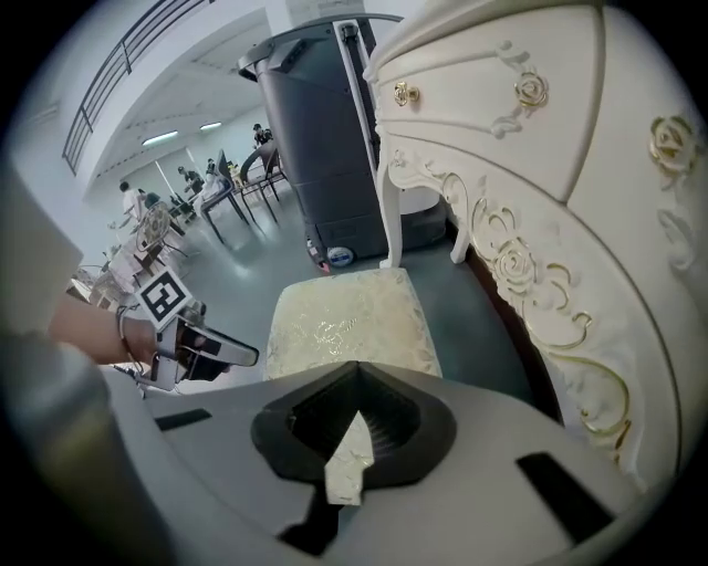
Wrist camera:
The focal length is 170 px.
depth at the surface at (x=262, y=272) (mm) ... 1115
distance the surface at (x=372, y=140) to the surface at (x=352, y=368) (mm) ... 684
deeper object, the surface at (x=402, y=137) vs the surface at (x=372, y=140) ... surface at (x=372, y=140)
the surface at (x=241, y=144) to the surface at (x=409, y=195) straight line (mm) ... 4016
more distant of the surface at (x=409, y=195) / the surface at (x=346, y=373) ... surface at (x=409, y=195)
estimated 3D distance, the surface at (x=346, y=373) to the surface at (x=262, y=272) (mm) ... 1234
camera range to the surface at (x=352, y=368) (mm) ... 95
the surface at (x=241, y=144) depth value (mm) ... 2451
